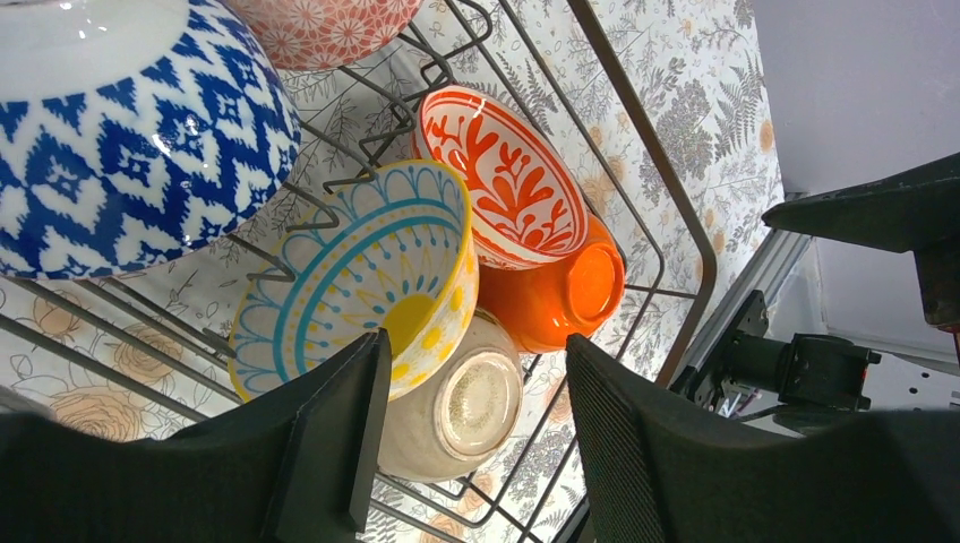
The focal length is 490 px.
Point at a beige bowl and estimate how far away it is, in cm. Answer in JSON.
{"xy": [451, 421], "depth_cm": 24.2}
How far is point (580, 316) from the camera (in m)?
0.315
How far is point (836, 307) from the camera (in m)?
0.837
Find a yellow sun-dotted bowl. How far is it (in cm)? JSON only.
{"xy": [385, 268], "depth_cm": 23.2}
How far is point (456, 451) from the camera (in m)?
0.249
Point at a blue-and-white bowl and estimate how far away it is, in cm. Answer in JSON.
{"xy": [151, 129], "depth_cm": 12.8}
